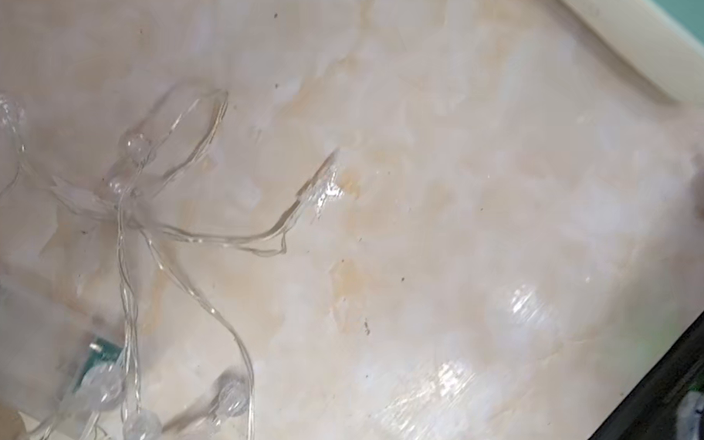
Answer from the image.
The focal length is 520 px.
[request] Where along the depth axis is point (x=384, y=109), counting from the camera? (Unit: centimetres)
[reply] 28.9
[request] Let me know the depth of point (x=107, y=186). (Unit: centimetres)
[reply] 26.4
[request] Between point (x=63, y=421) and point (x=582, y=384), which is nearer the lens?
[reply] point (x=63, y=421)
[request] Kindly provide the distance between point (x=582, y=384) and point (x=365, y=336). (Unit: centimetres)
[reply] 12.5
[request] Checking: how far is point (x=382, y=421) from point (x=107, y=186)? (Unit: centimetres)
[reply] 18.9
